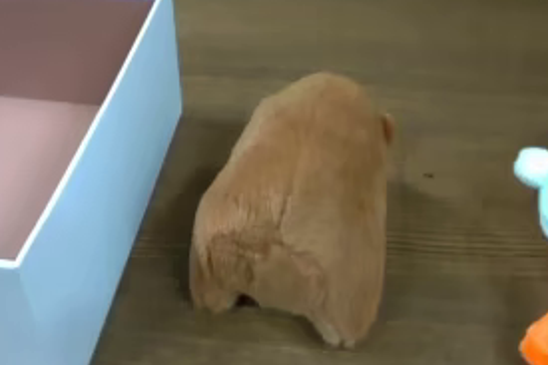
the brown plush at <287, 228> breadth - 73 mm
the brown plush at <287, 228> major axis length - 105 mm
